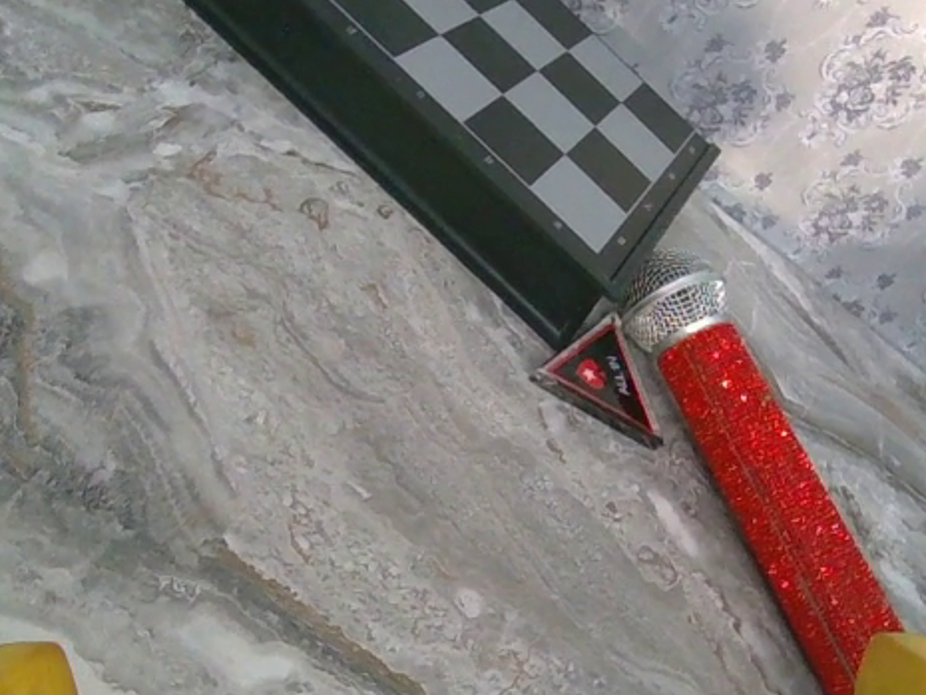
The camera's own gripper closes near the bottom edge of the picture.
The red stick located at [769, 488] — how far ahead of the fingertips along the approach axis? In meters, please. 0.212 meters.
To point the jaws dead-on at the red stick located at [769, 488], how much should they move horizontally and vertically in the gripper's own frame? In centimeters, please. Right by 13.1 centimeters, then down by 10.8 centimeters.
